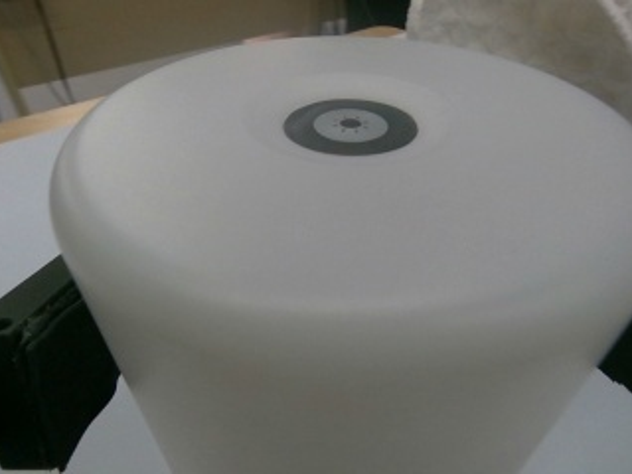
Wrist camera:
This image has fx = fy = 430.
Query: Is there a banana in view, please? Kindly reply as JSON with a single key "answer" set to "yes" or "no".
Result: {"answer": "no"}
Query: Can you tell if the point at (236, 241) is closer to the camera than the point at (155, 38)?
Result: Yep
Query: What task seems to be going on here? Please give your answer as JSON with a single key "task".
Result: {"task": "grasping a large white rounded object"}
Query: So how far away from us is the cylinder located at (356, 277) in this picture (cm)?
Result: 4.3
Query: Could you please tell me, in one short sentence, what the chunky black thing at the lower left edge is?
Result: It appears to be one of the gripper's fingers.
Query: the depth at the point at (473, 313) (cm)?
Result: 4.1
